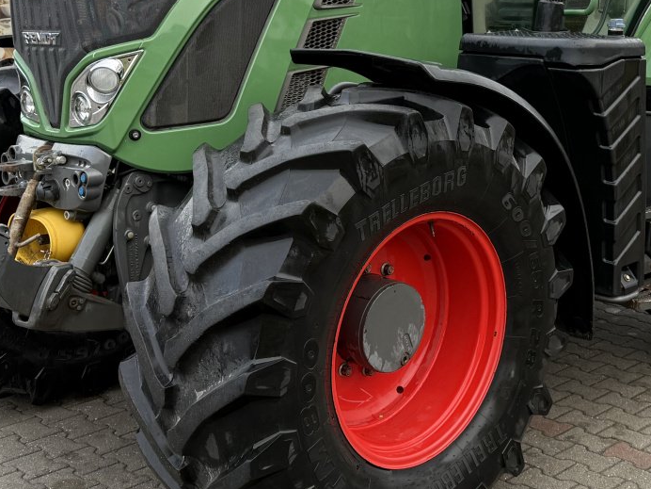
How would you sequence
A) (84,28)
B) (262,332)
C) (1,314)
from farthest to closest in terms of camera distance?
(1,314)
(84,28)
(262,332)

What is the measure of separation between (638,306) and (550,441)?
534 millimetres

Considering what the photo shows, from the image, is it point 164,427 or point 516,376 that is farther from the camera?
point 516,376

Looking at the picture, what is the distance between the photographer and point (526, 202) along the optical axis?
2.84 metres

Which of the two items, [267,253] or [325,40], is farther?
[325,40]

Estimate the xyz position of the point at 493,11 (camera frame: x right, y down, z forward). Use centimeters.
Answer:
(57, -78, 351)

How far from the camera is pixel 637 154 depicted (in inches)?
131

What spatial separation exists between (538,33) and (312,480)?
164 centimetres

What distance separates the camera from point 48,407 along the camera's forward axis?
3.98 m

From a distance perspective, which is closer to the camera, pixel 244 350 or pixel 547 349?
pixel 244 350

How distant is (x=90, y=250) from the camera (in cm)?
287

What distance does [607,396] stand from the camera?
12.8 feet

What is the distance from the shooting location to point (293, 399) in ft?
8.03

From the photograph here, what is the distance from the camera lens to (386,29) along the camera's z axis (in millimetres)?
3153

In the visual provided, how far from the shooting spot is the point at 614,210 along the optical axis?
327cm

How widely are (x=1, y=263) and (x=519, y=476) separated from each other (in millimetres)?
1644

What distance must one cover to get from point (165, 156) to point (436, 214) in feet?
2.41

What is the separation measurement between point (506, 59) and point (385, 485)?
4.45 ft

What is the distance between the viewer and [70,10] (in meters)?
2.82

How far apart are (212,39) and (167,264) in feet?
2.21

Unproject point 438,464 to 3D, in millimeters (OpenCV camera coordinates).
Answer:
(302, 575, 2859)

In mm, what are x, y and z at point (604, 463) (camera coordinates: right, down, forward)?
(882, 686, 3376)

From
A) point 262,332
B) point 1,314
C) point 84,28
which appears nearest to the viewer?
point 262,332
